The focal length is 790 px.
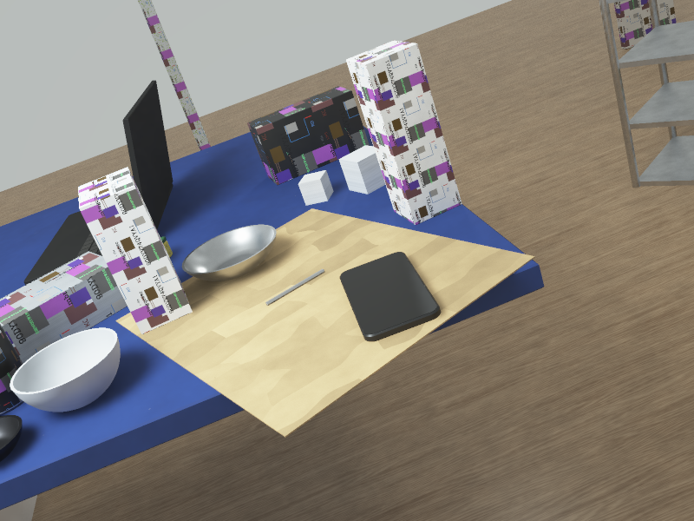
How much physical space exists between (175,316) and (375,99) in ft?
1.102

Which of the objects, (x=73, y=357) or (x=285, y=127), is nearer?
(x=73, y=357)

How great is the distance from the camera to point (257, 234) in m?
1.021

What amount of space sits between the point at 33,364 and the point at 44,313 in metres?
0.119

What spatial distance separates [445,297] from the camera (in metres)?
0.758

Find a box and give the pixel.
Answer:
[133, 250]

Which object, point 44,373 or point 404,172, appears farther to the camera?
point 404,172

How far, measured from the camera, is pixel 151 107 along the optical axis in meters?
1.304

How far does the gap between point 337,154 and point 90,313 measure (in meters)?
0.485

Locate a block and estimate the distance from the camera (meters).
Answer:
(316, 187), 1.108 meters

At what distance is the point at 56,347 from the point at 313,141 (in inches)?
21.89

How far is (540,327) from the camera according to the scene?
1765mm

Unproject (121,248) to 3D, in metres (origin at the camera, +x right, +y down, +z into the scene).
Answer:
(-0.248, -0.013, 0.866)

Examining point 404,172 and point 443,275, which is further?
point 404,172

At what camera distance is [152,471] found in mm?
1746

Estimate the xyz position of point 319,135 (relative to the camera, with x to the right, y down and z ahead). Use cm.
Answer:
(-4.3, -19.9, 125.0)

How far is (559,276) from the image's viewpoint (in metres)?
1.937

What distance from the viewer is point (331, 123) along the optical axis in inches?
49.26

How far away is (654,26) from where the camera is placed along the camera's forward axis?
7.521ft
